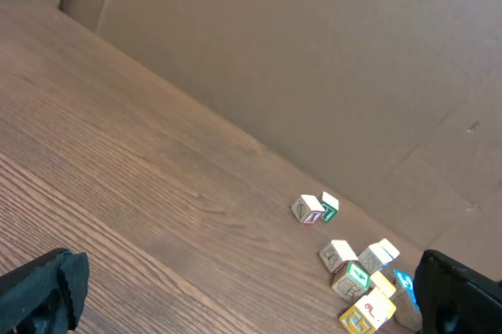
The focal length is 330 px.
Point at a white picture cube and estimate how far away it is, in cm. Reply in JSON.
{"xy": [337, 254], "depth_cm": 41.1}
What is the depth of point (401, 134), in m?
0.570
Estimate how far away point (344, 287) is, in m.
0.387
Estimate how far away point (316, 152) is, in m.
0.630
